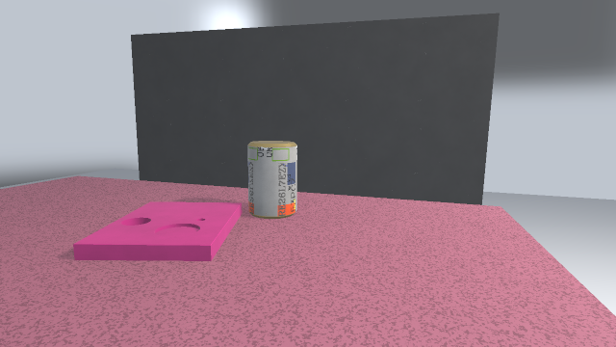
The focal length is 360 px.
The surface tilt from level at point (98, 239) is 1 degree.
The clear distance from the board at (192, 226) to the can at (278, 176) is 1.0 cm.
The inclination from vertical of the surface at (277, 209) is 0 degrees.
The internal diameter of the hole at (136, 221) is 3.4 cm.
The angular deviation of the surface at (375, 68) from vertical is 0 degrees.
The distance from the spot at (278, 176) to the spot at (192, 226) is 13.8 cm.
